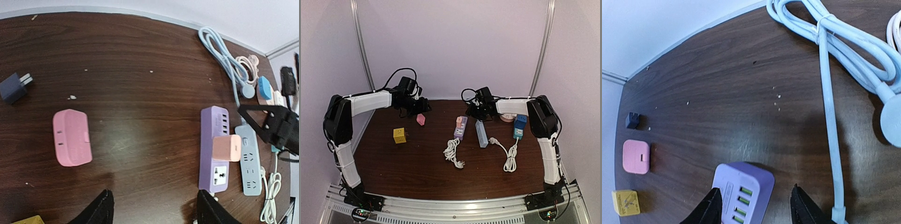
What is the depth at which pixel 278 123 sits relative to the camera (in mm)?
200

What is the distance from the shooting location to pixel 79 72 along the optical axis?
0.708 ft

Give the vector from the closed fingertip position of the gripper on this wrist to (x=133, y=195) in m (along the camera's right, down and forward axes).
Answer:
(-0.031, 0.065, 0.122)

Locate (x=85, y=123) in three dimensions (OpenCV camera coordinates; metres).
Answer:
(-0.089, 0.009, 0.190)

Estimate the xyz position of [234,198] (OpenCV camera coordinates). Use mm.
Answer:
(190, 192, 301)

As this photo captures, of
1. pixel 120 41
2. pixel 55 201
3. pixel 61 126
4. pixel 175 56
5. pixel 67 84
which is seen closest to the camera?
pixel 61 126

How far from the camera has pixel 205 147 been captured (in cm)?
26.7

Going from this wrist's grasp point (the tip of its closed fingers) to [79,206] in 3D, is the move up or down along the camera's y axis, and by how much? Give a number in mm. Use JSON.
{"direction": "down", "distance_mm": 74}

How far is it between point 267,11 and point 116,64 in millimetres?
449

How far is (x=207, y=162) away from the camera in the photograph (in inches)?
10.09

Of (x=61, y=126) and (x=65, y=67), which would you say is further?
(x=65, y=67)

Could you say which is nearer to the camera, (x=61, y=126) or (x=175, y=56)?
(x=61, y=126)

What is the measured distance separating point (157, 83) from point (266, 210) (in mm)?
490

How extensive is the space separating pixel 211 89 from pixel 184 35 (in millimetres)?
141

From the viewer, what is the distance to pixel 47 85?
192 mm

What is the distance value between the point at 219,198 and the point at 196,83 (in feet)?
0.815

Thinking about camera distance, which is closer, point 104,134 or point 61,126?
point 61,126

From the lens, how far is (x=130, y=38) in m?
0.265

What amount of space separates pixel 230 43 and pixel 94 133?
1.483 ft

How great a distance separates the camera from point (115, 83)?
0.238 m

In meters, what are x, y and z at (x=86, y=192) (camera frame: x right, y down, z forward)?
(-0.094, 0.106, 0.188)

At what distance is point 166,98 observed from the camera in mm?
270

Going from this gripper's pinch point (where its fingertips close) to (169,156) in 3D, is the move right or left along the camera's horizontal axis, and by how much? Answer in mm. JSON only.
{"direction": "right", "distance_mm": 26}

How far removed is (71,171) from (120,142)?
0.084 metres

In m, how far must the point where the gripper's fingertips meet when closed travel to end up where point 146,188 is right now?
0.145

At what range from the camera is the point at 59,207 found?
0.166 m

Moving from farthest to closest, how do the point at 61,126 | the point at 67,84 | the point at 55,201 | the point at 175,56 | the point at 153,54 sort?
the point at 175,56 → the point at 153,54 → the point at 67,84 → the point at 55,201 → the point at 61,126
